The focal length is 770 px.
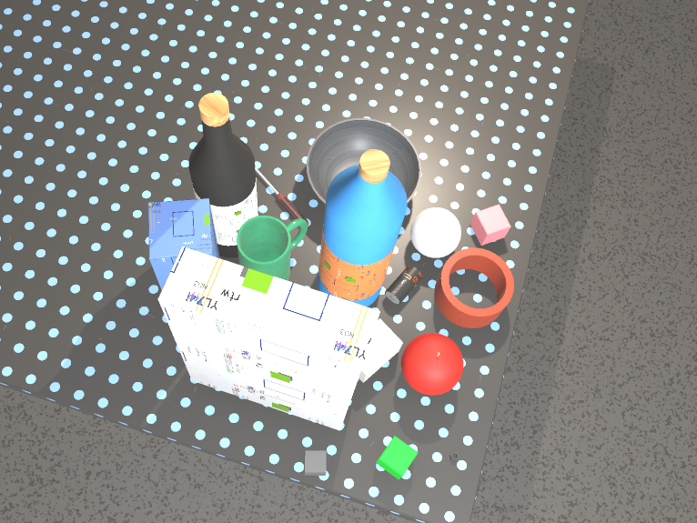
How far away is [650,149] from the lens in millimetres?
2297

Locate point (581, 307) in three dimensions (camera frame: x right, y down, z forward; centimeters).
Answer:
(62.7, 12.5, 207.4)

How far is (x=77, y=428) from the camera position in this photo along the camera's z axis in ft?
6.047

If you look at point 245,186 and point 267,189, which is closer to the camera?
point 245,186

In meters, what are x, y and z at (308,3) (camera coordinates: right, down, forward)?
(-0.063, -0.412, 1.231)

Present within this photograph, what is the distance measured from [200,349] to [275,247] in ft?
0.816

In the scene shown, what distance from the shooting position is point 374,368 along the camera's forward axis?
3.168 ft

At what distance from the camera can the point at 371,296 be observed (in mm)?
999

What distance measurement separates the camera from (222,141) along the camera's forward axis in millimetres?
822

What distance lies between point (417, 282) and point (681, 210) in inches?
58.30

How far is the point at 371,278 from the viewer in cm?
93.4

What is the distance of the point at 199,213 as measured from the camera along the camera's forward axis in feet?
2.798

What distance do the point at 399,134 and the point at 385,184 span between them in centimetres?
32.3

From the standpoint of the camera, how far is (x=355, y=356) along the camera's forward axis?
69.8 cm

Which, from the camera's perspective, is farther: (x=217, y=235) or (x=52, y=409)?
(x=52, y=409)

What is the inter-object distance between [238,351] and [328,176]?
0.392m

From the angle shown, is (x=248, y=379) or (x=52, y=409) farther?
(x=52, y=409)
